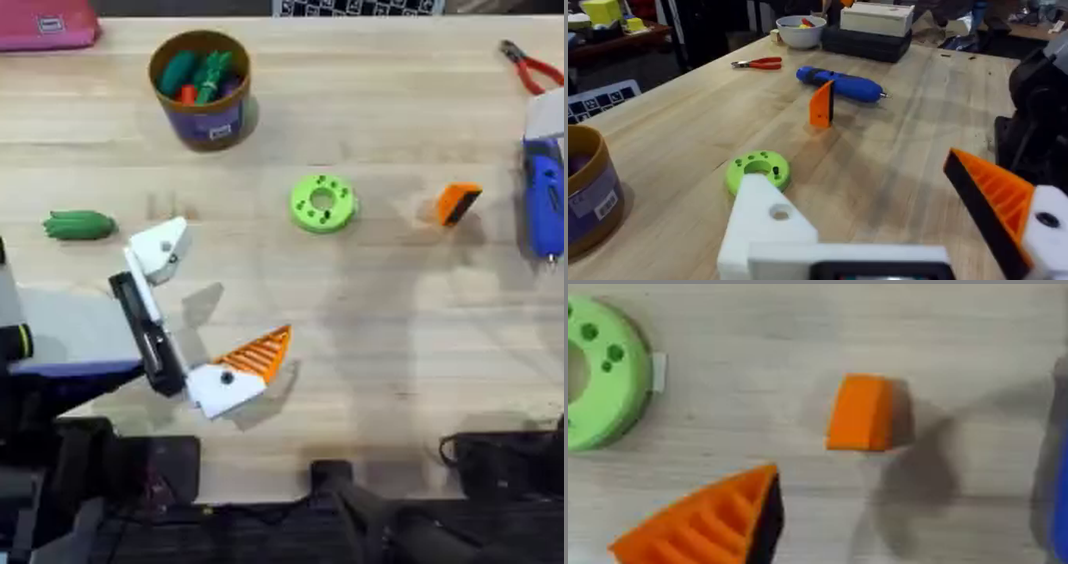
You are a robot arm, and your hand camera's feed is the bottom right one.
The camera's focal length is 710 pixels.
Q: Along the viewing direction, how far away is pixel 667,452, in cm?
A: 43.5 cm
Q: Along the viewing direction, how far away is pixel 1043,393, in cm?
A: 39.2 cm
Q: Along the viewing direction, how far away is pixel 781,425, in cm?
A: 42.2 cm
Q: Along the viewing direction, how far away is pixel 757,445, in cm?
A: 42.4 cm
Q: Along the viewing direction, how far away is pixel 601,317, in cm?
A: 42.4 cm
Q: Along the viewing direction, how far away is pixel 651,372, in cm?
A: 43.7 cm
